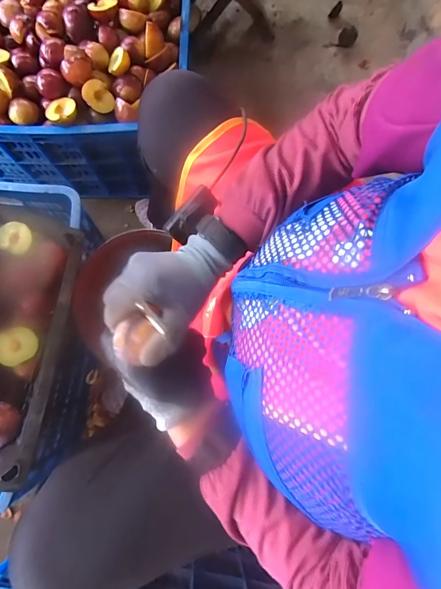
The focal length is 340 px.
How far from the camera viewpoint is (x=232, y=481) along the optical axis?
0.33 meters

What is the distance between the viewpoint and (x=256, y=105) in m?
1.07

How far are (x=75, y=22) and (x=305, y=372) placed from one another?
761mm

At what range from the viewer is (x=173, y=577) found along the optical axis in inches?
22.26

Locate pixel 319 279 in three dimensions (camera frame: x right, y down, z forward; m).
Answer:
(0.070, -0.014, 0.254)

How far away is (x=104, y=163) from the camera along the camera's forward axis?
2.389 feet

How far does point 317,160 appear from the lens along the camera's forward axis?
33.6 cm

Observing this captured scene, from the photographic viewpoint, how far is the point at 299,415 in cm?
24.6

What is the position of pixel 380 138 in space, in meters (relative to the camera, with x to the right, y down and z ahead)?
(0.125, -0.127, 0.272)

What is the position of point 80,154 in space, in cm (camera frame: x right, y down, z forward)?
(-31.1, -31.5, 69.6)

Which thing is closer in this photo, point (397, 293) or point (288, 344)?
point (397, 293)

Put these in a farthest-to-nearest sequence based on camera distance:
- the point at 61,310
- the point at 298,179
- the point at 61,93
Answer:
the point at 61,93, the point at 61,310, the point at 298,179

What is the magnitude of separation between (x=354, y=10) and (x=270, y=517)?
1.43 m

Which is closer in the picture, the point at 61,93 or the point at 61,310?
the point at 61,310

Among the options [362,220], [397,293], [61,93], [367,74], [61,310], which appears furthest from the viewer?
[367,74]

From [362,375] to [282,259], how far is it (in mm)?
111

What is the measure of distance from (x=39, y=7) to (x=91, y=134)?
29.3 cm

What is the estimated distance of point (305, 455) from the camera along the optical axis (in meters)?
0.25

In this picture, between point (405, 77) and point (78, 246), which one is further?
point (78, 246)

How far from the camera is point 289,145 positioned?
342 mm

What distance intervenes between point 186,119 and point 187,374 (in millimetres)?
345

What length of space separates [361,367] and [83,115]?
26.13 inches

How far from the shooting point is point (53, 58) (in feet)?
1.89
